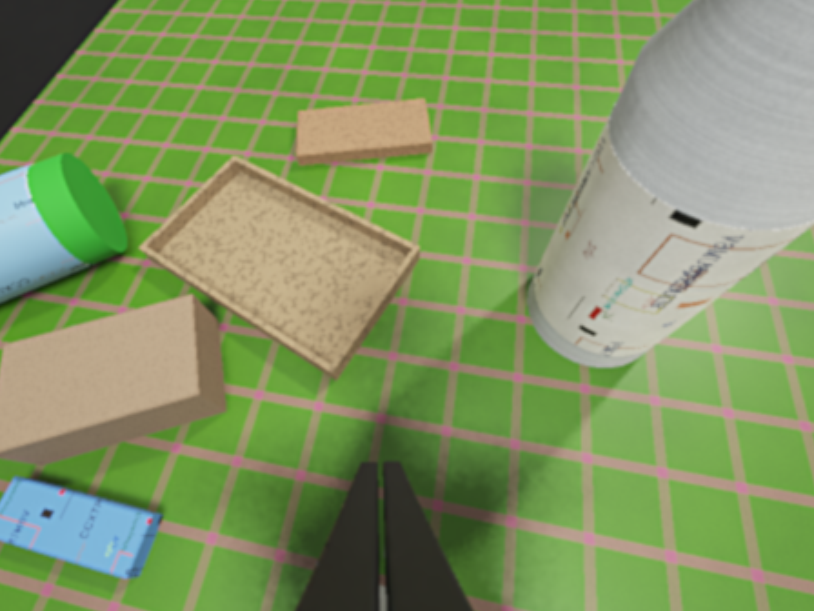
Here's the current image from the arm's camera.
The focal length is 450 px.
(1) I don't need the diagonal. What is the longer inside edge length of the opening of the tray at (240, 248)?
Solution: 11.6 cm
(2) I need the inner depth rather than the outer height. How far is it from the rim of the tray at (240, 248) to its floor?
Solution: 0.9 cm
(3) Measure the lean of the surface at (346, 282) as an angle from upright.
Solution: 90 deg
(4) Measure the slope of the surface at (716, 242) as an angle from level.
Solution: 90 deg
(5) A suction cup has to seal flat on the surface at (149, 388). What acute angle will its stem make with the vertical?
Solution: 0 deg
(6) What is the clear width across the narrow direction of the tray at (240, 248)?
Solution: 6.7 cm
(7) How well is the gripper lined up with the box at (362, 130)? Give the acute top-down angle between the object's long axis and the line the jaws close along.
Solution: 3 deg
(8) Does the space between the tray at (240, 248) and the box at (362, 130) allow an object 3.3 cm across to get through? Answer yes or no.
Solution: No
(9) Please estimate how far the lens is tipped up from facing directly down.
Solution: 25 deg
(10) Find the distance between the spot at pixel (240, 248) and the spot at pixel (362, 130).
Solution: 9.7 cm
